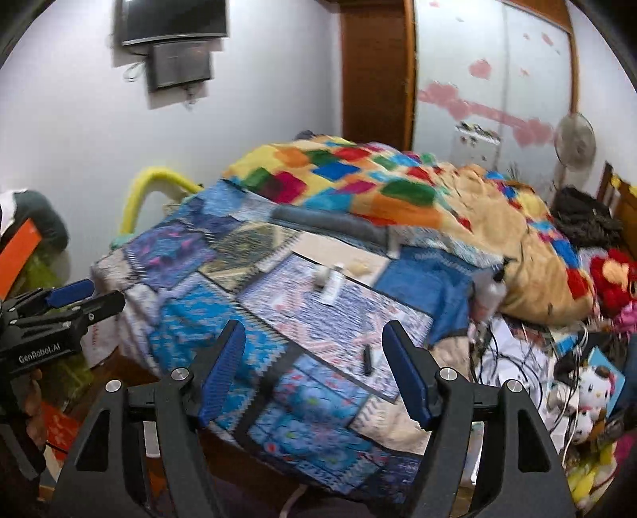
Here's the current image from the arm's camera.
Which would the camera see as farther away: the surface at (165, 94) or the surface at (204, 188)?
the surface at (204, 188)

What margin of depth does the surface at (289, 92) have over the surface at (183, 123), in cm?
68.5 cm

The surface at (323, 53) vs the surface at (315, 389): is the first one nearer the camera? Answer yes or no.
no

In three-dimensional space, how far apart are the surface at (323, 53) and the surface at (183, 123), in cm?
191.8 cm

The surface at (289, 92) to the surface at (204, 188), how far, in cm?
122.6 cm

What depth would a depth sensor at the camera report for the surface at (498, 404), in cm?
6.0 cm

